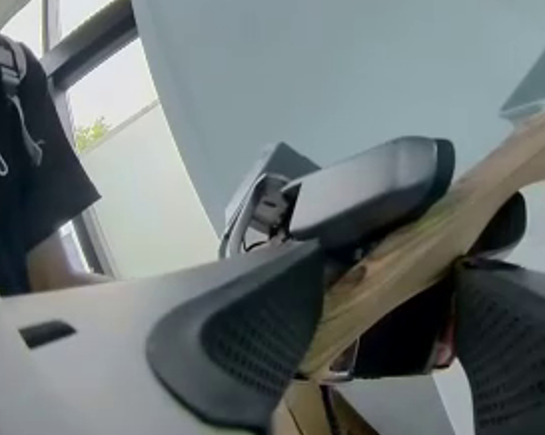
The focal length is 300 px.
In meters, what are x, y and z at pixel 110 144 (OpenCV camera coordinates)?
(-0.986, -0.366, 1.835)

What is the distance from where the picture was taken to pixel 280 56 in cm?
116.3

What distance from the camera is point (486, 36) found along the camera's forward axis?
891mm

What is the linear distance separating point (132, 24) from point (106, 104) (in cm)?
54.2

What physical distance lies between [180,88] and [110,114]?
2.718ft

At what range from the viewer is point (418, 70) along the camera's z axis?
3.294ft

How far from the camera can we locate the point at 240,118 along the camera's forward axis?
1241mm

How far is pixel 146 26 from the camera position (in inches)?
52.79

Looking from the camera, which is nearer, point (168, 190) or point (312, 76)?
point (312, 76)

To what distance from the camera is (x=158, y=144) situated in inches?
67.82

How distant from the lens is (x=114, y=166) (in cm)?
183.4

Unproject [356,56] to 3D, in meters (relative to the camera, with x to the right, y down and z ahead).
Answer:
(0.313, -0.641, 1.072)

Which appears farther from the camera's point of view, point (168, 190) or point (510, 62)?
point (168, 190)

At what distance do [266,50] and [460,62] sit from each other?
2.784ft

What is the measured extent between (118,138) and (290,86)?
1180 mm

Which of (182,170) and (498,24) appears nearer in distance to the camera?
(498,24)

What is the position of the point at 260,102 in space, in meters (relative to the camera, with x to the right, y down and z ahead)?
(-0.067, -0.456, 1.210)

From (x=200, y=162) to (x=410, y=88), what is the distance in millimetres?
920

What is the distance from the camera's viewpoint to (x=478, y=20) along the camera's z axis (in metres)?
0.888

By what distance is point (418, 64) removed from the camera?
3.283 ft

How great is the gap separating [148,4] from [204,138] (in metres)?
0.798
